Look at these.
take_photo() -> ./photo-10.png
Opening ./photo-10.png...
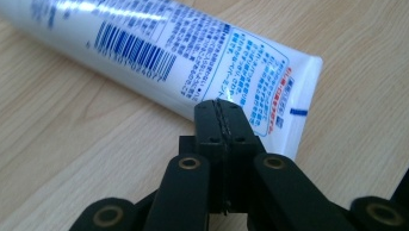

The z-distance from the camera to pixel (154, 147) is 4.6 inches.
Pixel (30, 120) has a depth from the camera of 4.5 inches.
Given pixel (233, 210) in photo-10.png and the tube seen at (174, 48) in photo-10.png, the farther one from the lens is the tube seen at (174, 48) in photo-10.png.
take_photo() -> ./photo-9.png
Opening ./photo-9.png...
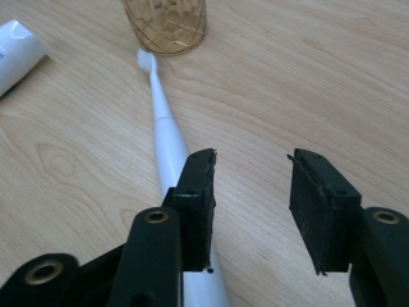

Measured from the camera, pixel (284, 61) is 9.8 inches away.
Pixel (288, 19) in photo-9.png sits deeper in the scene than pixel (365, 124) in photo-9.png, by 2.7 inches.
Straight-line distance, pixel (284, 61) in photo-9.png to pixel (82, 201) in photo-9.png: 8.0 inches.
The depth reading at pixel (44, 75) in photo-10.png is 4.8 inches.
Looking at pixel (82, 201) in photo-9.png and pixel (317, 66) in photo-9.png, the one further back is pixel (317, 66) in photo-9.png.
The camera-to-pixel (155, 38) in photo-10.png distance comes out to 4.0 inches.
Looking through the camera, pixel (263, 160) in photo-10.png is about 2.9 inches away.
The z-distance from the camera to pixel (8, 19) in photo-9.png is 13.0 inches.
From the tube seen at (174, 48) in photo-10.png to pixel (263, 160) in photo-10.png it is 2.3 inches.
